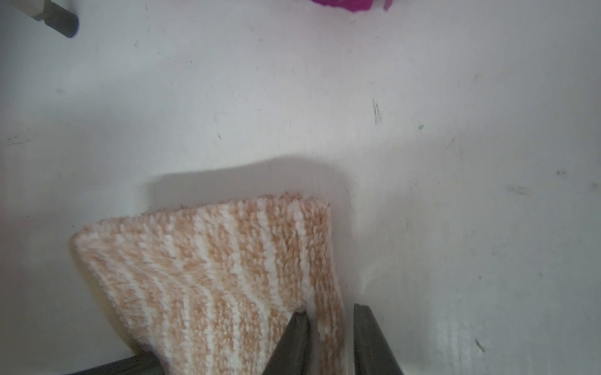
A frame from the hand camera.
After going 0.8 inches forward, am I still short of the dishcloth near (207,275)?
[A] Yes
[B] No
[B]
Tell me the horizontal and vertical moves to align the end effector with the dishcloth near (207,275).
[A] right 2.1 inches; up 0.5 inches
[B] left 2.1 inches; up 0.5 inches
[B]
